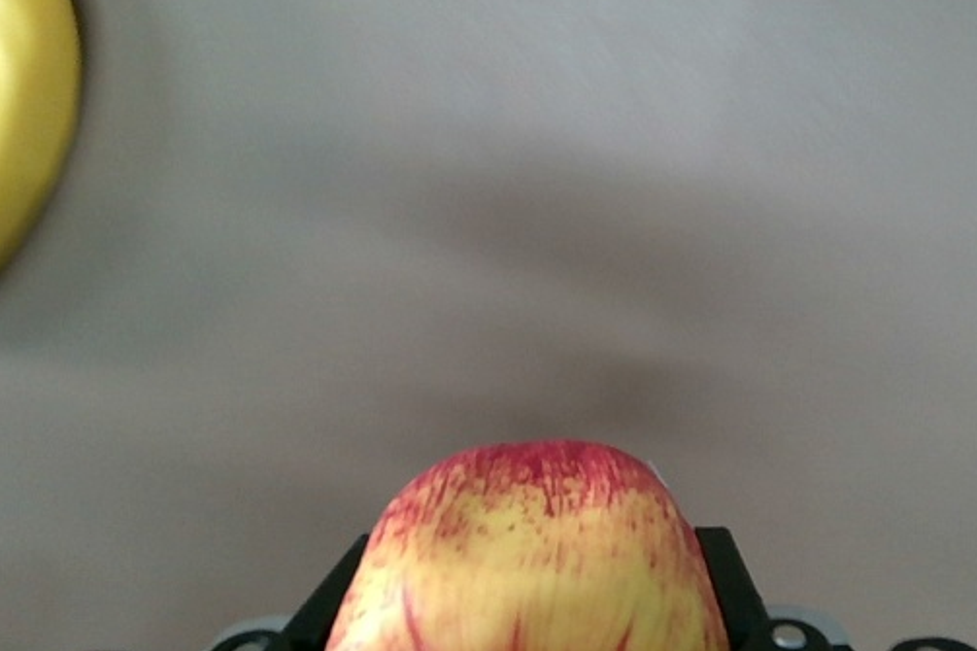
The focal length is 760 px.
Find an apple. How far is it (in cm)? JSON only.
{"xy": [533, 599], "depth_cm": 10.4}
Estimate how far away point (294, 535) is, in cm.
31.9
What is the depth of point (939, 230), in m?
0.28
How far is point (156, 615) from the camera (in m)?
0.33
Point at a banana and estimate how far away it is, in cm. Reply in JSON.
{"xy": [24, 47], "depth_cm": 25.0}
